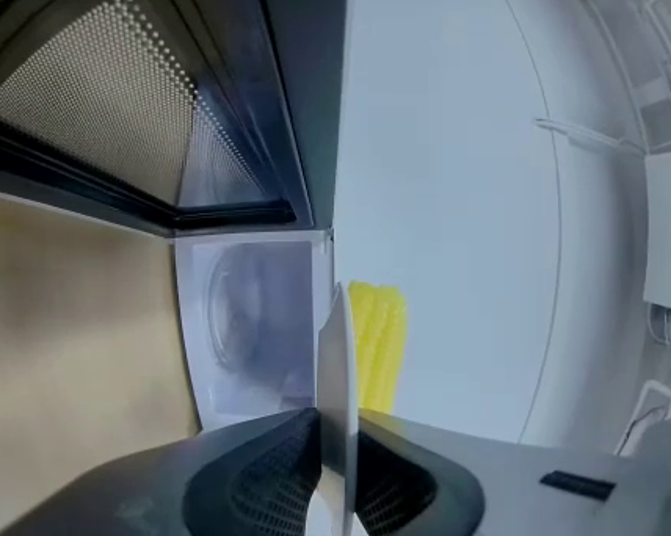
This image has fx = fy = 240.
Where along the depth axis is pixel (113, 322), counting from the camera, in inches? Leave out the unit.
7.5
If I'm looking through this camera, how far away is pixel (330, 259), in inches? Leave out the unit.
12.0
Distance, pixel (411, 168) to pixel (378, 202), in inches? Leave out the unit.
7.2
